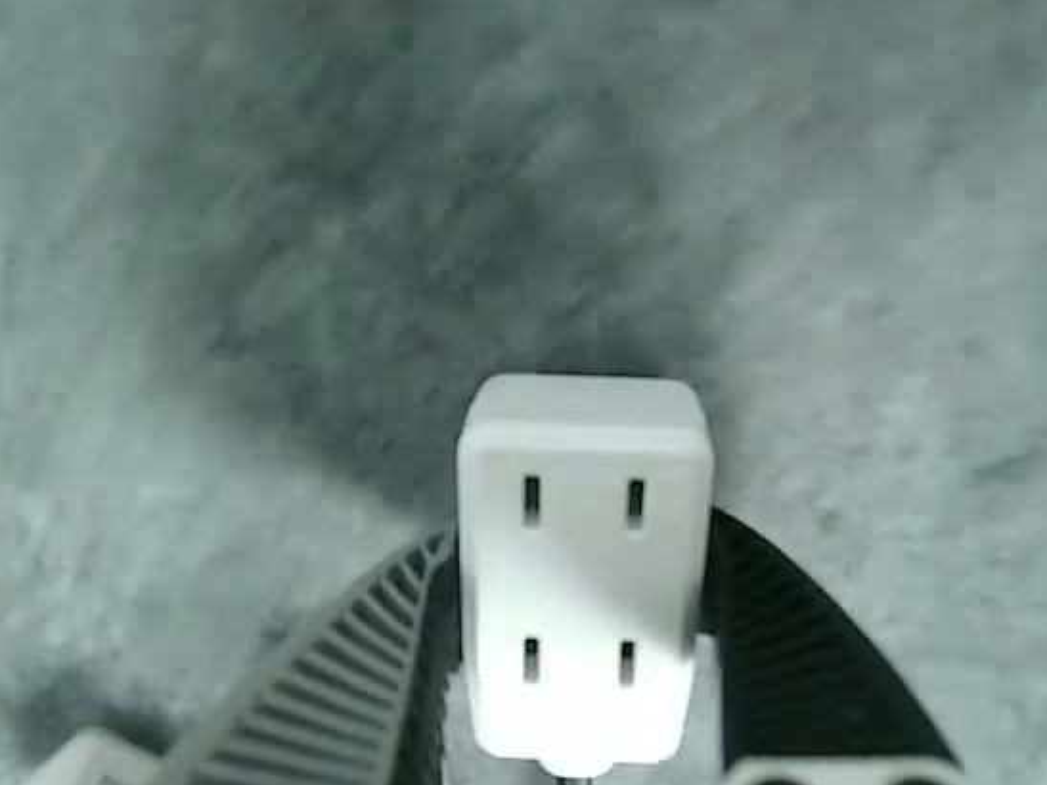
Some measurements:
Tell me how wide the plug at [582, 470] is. about 3.0 cm
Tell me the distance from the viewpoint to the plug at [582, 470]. about 10.2 cm
